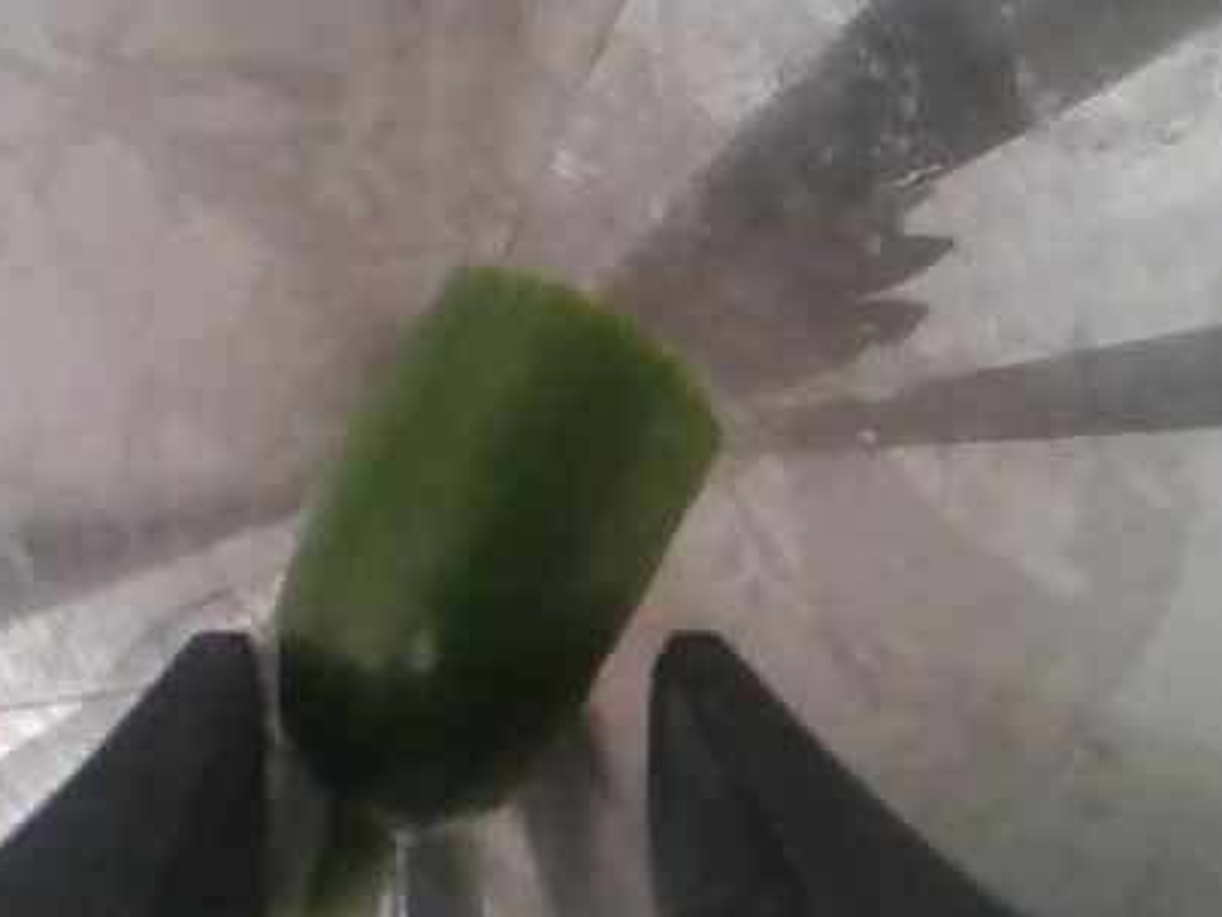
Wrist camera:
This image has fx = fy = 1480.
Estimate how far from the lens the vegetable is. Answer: 11.4 centimetres
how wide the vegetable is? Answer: 2.7 centimetres
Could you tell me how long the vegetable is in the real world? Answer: 4.4 centimetres
